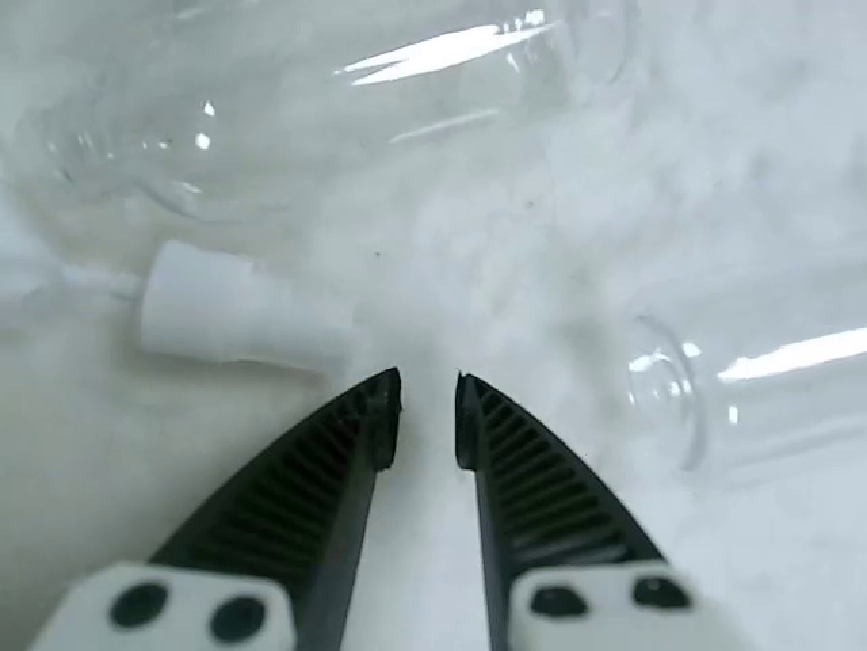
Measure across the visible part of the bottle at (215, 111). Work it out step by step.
Actual size ≈ 13.3 cm
Endpoints: (29, 111), (545, 111)
Size in the image = 545 − 29 = 516 px
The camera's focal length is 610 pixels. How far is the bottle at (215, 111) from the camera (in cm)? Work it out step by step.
Depth = focal length × actual size / size in the image = 610 × 13.3 / 516 = 15.7 cm
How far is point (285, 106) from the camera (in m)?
0.160
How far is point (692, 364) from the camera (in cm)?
16.1
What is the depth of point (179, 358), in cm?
15.1
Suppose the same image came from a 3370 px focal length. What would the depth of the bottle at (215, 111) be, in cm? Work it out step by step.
Depth = focal length × actual size / size in the image = 3370 × 13.3 / 516 = 86.9 cm
